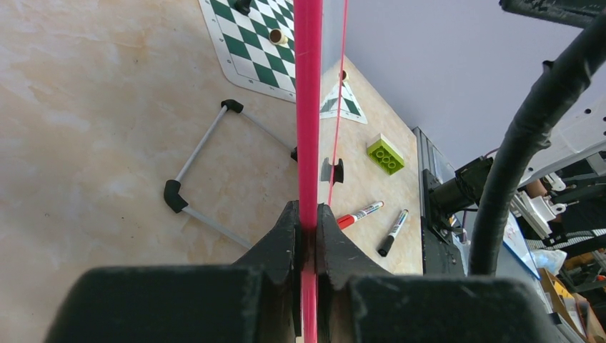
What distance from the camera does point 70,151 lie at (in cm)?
20.0

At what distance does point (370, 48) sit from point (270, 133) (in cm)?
54.7

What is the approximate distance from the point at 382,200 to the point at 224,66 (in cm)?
30.0

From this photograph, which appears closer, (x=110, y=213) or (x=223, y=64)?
(x=110, y=213)

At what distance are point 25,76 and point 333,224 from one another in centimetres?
23.5

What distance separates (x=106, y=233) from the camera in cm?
19.0

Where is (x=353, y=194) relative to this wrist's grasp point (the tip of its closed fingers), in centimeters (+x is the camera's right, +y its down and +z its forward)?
(6.3, 1.2, 28.1)

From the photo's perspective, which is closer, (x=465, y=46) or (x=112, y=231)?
(x=112, y=231)

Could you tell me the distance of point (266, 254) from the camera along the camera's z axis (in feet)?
0.29

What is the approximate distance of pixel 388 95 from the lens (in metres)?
0.85

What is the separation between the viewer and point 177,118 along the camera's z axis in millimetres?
278

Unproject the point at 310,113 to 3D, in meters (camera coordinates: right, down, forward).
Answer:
(0.001, -0.016, 0.083)

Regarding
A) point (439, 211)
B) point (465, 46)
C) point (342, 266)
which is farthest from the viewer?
point (465, 46)

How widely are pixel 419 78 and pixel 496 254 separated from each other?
79.5 cm

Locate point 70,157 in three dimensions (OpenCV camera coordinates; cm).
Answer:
(-15.5, -0.9, 19.8)

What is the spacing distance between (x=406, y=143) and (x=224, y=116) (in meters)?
0.51

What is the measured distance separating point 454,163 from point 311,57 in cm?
94.8

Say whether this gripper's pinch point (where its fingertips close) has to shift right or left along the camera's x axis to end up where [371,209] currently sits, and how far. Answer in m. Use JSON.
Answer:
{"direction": "right", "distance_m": 0.086}

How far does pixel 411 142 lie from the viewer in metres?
0.76

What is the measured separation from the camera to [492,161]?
1.676 feet

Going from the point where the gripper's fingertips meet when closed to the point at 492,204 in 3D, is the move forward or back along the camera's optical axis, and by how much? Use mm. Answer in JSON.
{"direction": "back", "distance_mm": 62}

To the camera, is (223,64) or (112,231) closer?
(112,231)

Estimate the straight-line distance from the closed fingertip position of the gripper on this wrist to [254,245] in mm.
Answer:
58

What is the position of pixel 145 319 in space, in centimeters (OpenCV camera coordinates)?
(-1.7, 1.5, 3.1)

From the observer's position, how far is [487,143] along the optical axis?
857 millimetres

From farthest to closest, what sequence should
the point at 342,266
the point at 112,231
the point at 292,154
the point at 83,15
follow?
1. the point at 292,154
2. the point at 83,15
3. the point at 112,231
4. the point at 342,266

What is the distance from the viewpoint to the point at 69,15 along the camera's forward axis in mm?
255
